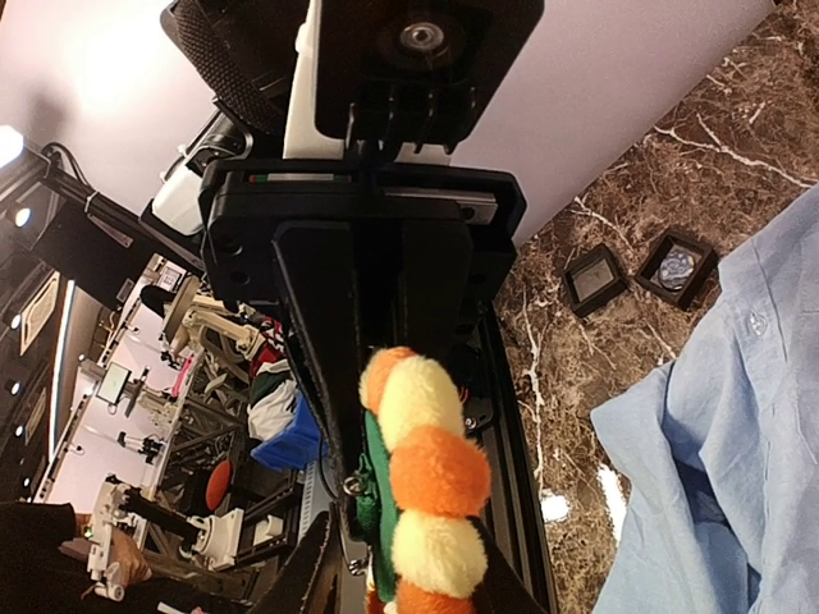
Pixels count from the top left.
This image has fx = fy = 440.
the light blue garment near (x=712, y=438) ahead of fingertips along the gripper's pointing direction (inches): 3.8
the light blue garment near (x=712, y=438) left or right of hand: right
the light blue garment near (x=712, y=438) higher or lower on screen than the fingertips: higher
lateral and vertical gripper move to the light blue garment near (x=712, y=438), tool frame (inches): right: 7.6, down: 3.0
